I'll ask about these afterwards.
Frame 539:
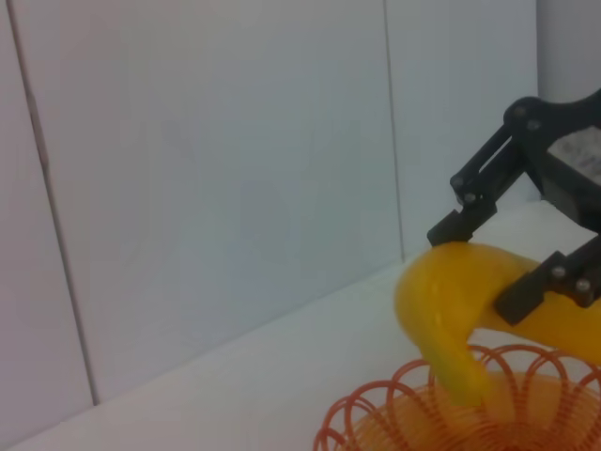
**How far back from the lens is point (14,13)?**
39.4 centimetres

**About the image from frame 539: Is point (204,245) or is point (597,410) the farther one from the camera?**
point (204,245)

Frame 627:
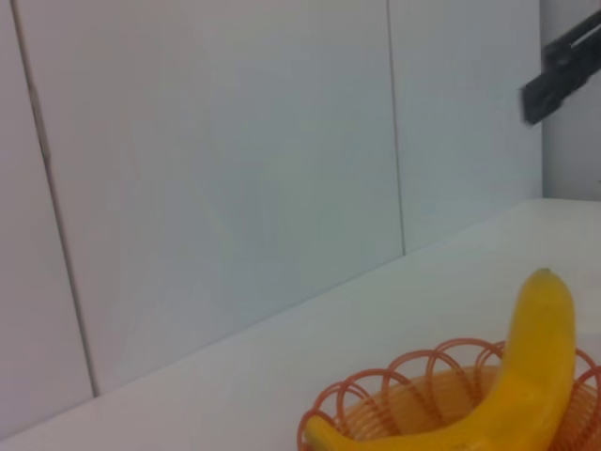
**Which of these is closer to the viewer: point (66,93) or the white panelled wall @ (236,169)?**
point (66,93)

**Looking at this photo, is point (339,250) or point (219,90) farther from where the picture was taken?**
point (339,250)

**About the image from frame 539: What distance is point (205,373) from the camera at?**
50.3 centimetres

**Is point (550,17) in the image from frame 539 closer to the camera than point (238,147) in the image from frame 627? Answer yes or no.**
no

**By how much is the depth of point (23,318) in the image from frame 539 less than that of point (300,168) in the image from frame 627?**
15.5 centimetres

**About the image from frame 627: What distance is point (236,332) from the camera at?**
55.4 centimetres

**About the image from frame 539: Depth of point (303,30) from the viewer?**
56.3 centimetres

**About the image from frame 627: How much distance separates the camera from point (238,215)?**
53.8 centimetres

